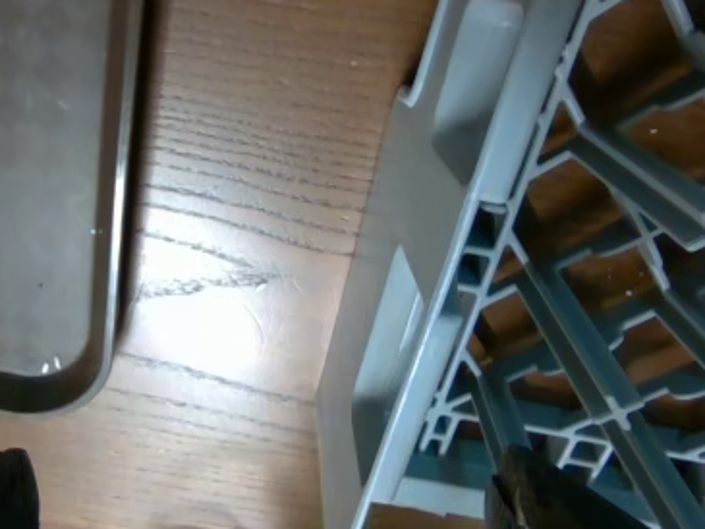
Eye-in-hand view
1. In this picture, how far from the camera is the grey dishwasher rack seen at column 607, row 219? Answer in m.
about 0.249 m
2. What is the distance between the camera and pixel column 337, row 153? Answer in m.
about 0.240 m
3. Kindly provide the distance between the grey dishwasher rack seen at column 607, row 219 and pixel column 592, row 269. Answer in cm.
about 2.3 cm
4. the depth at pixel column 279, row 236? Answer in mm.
about 254 mm
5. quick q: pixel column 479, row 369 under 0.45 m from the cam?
yes
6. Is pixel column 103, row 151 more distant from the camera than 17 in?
no
